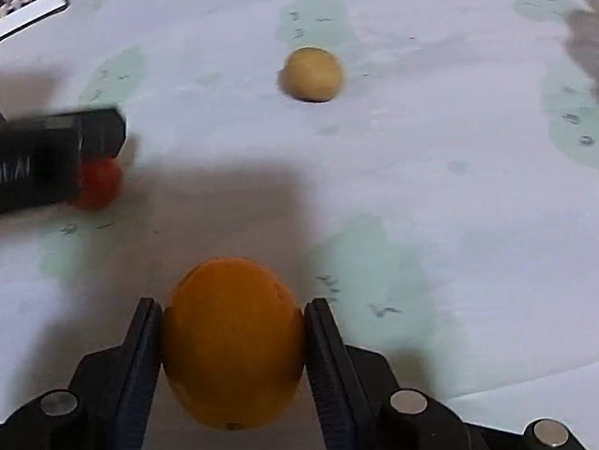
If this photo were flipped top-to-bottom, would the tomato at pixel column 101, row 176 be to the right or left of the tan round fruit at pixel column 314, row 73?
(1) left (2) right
1

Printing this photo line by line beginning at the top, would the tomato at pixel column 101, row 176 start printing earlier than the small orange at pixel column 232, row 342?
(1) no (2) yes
2

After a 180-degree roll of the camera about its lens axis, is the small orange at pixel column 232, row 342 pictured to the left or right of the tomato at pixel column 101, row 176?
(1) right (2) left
2

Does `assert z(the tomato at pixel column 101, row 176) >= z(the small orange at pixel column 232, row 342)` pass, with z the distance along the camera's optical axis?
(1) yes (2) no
1

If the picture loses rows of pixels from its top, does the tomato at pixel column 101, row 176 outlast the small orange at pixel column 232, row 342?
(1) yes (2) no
2

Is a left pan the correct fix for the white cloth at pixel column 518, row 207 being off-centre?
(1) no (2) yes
1

